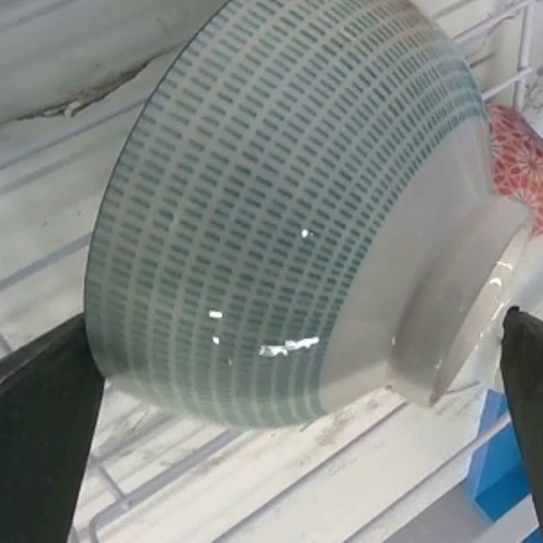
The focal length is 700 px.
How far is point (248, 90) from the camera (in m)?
0.117
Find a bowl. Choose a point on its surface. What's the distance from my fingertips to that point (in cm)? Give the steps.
Where the fingertips would meet: at (301, 331), depth: about 14.9 cm
Bowl: at (307, 248), depth: about 11.9 cm
Ahead = object depth - fingertip depth = 11.9 - 14.9 = -3.0 cm
Right of the fingertips: about 0.1 cm
Down from the fingertips: about -1.8 cm
Distance = sqrt(ahead^2 + right^2 + down^2) = sqrt((-3.0)^2 + 0.1^2 + (-1.8)^2) = 3.5 cm
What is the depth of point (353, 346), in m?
0.131
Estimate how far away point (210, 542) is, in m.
0.383
